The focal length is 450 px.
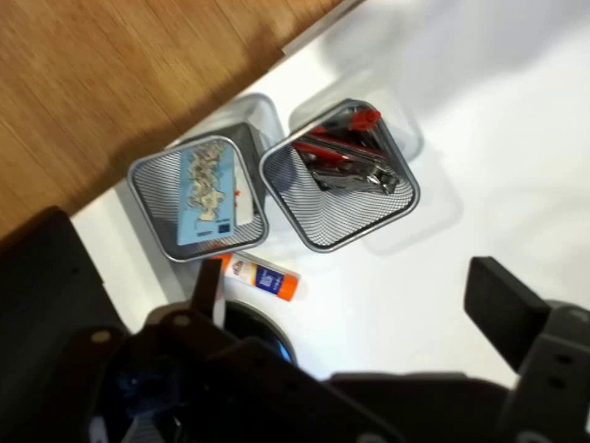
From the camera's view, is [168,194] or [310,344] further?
[310,344]

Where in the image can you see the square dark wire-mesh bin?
(331, 216)

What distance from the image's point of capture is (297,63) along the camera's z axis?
0.41 m

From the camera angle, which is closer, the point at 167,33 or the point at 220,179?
the point at 220,179

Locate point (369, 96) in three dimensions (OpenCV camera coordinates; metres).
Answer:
(0.066, -0.113, 0.416)

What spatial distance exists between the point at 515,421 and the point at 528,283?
45.7 cm

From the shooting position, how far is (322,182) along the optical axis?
43.7 cm

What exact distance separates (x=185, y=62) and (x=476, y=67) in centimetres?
91.5

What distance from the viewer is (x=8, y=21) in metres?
1.13

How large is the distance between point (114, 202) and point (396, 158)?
1.008ft

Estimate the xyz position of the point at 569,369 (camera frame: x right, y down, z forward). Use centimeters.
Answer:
(5.4, 2.9, 9.3)

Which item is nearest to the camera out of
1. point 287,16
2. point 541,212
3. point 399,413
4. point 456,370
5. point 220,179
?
point 399,413

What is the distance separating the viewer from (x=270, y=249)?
48.9 cm

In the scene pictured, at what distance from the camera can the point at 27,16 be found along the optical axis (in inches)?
44.13

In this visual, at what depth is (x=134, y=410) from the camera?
0.11m

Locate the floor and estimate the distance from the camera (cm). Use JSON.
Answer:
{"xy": [18, 111], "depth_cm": 122.2}

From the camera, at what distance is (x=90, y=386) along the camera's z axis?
89 millimetres

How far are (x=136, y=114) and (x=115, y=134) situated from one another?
0.09 m

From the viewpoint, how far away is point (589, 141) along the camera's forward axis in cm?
42.0
